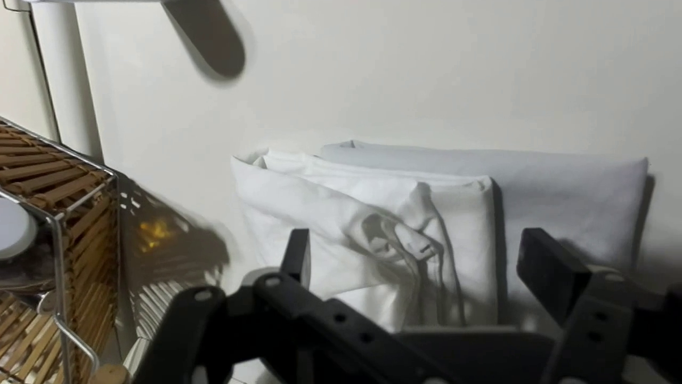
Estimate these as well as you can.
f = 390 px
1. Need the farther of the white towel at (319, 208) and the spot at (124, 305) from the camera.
the spot at (124, 305)
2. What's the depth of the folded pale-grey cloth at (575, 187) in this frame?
17.6 cm
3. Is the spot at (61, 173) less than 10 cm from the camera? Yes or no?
no
